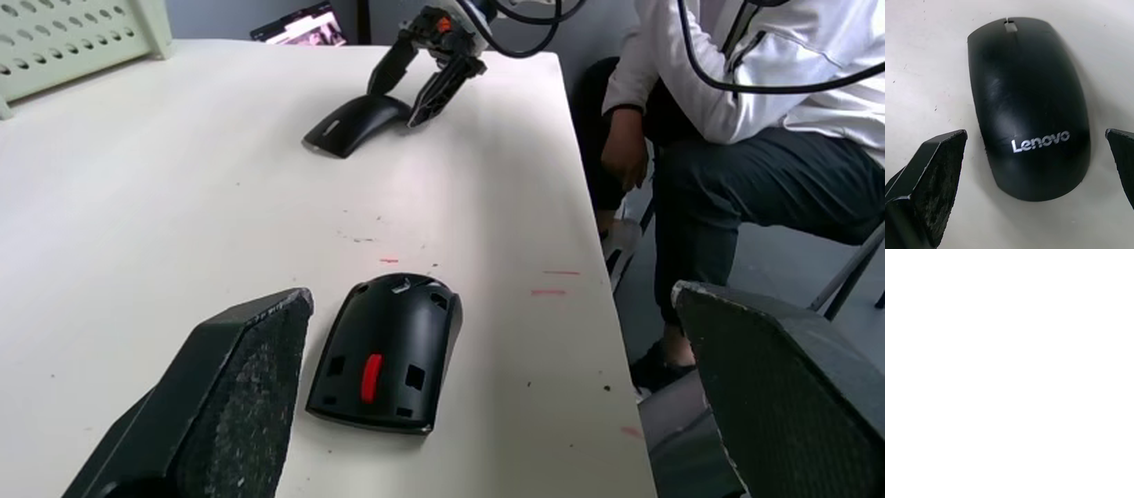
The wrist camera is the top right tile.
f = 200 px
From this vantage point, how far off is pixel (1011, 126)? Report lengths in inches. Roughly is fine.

That's 4 inches.

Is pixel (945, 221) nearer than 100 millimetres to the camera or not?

Yes.

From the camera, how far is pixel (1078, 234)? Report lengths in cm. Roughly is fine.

It's 9 centimetres away.

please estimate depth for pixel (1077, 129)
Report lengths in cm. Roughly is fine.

About 10 centimetres from the camera.

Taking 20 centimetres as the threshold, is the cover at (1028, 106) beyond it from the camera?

No.

